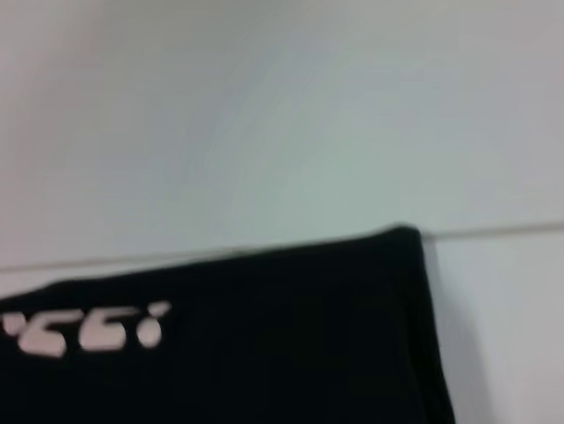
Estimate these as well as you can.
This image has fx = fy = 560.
How far is the spot at (x=470, y=341) from where the picture was taken? Reply in plain English.
From the lens, the spot at (x=470, y=341) is about 27.5 centimetres away.
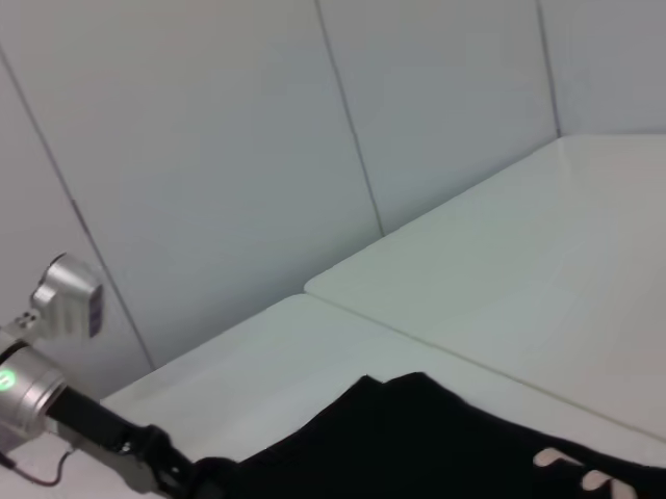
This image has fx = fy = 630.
How far is the spot at (x=436, y=439) from where the picture was taken? Reply in plain English.
From the lens, the spot at (x=436, y=439) is about 51.4 centimetres away.
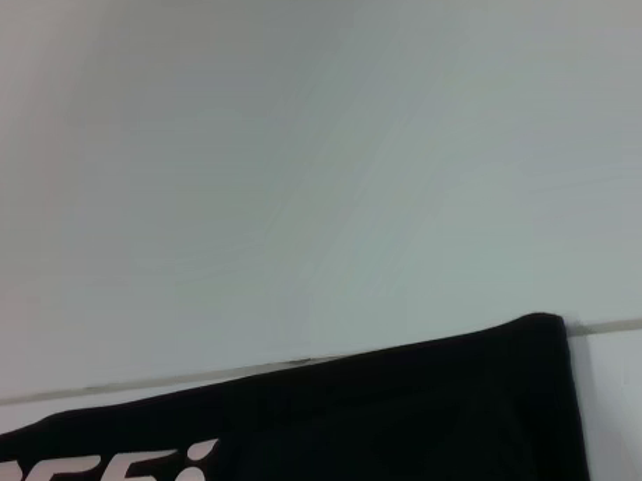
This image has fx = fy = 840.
How far is the spot at (x=127, y=476) from where the picture was taken? Reply in plain English.
From the lens, the spot at (x=127, y=476) is about 37.1 centimetres away.
